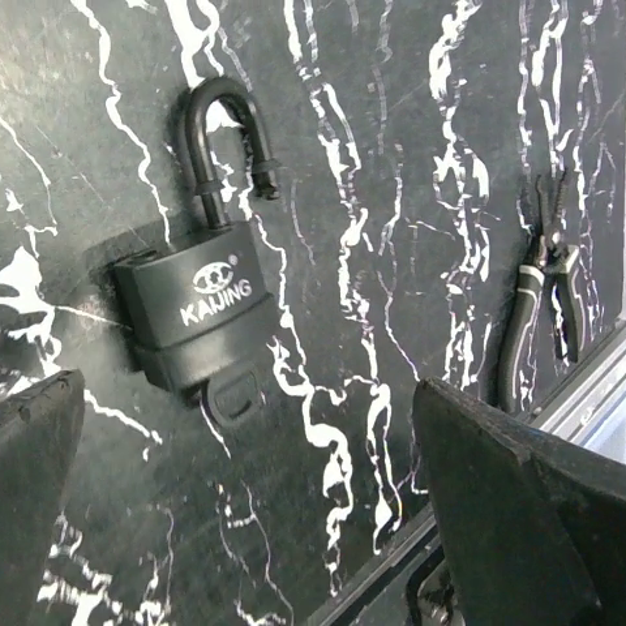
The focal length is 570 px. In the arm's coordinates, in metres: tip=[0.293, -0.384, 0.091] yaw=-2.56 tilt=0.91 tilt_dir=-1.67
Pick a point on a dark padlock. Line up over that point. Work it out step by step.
Dark padlock: at (193, 311)
Where the gripper would land: (112, 330)
Error right in the image ~ 0.019 m
Error up in the image ~ 0.009 m
Image right, in the arm's axes = (cos(yaw), sin(yaw)) = (cos(-2.56), sin(-2.56)) = (-0.836, -0.549)
Image up, in the arm's axes = (-sin(yaw), cos(yaw)) = (0.549, -0.836)
Move = error right * image right + error up * image up = 0.019 * (-0.836, -0.549) + 0.009 * (0.549, -0.836) = (-0.011, -0.018) m
Goal = tip + move = (0.293, -0.384) + (-0.011, -0.018) = (0.282, -0.402) m
Length of the move = sqrt((-0.011)**2 + (-0.018)**2) = 0.021 m
Lined up before moving (within 0.02 m)? 0.021 >= 0.02, so no
